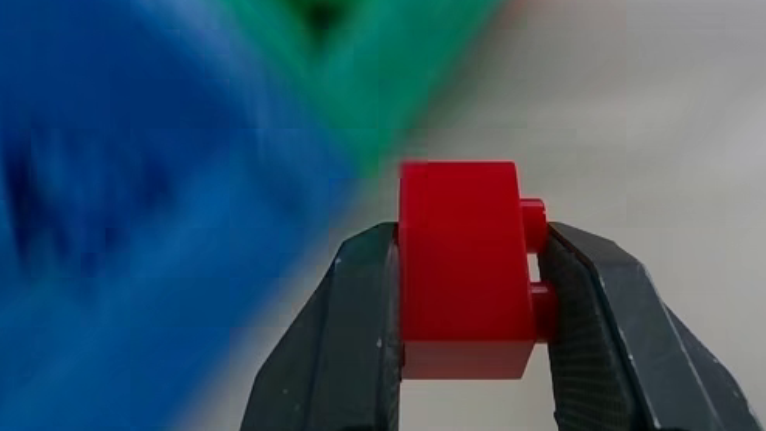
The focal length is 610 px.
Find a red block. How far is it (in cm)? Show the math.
Pixel: (461, 267)
Edges: (477, 162), (477, 379)
Size in pixels = 379 - 162 = 217 px
Actual size ≈ 3.4 cm
Distance = focal length * actual size / size in pixels = 610 * 3.4 / 217 = 9.6 cm
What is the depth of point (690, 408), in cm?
5.9
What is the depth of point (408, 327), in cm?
8.5
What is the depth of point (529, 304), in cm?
8.5
